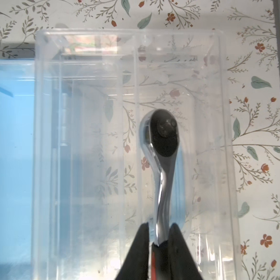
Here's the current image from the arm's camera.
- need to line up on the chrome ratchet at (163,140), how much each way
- 0.004 meters to the right and 0.040 meters up
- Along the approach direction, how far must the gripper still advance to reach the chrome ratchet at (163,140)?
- about 0.033 meters
